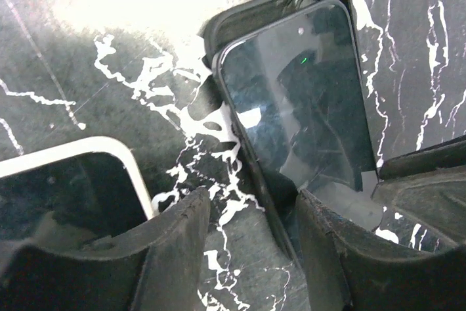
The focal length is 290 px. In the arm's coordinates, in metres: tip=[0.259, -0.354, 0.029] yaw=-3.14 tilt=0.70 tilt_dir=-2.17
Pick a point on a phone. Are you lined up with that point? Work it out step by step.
Phone: at (286, 69)
Going straight down, the gripper lands at: (242, 186)
Offset right in the picture ≈ 0.015 m
Offset up in the picture ≈ 0.063 m
Picture right, in the arm's axes = (cos(yaw), sin(yaw)) = (cos(-3.14), sin(-3.14)) = (-1.000, -0.002)
Picture up, in the arm's axes = (-sin(yaw), cos(yaw)) = (0.002, -1.000)
Move = offset right * picture right + offset up * picture up = 0.015 * (-1.000, -0.002) + 0.063 * (0.002, -1.000) = (-0.015, -0.063) m
Target = tip + move = (0.259, -0.354) + (-0.015, -0.063) = (0.244, -0.417) m
Length of the move = sqrt((-0.015)^2 + (-0.063)^2) = 0.065 m
Lined up (within 0.02 m)? 0.065 >= 0.02, so no
